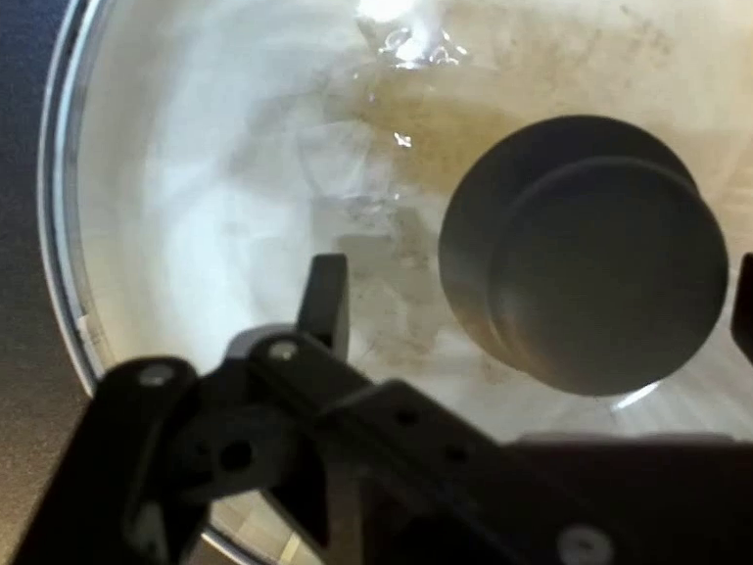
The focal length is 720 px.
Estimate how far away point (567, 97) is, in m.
0.26
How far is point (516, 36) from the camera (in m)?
0.25
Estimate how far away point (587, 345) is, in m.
0.15
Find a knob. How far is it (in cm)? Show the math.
Position in the image: (606, 275)
Endpoints: (509, 135), (652, 383)
Apparent span = √((652 − 509)² + (383 − 135)²) = 286 px
Actual span ≈ 6.2 cm
Depth = focal length × actual span / apparent span = 720 × 6.2 / 286 = 15.6 cm
